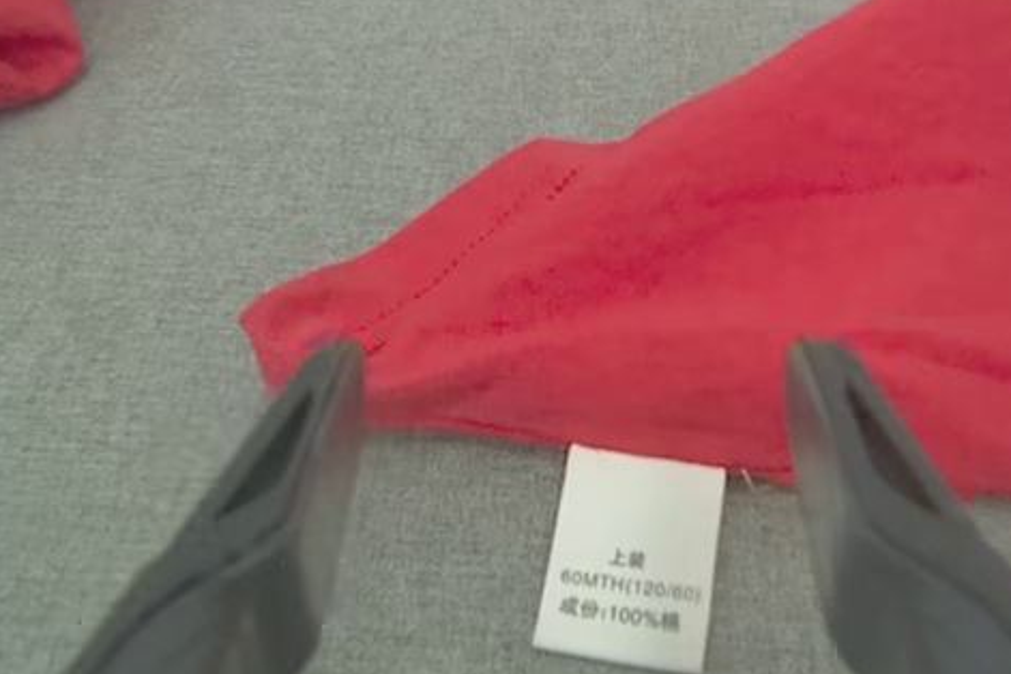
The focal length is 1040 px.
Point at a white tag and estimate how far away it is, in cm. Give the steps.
Pixel: (642, 505)
Edge pixels: (616, 663), (649, 457)
Span in the image = sqrt((649 - 616)**2 + (663 - 457)**2) = 209 px
True span ~ 3.5 cm
Depth = focal length * true span / span in the image = 1040 * 3.5 / 209 = 17.4 cm
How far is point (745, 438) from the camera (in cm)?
17.8
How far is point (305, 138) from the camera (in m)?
0.240
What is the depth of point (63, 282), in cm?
20.8
